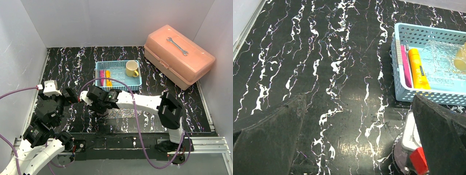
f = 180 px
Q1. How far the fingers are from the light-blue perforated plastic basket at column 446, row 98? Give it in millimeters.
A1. Estimated at 353 mm.

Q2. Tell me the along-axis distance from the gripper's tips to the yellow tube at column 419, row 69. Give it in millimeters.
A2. Still 251 mm.

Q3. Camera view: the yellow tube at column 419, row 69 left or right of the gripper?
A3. Right, that's it.

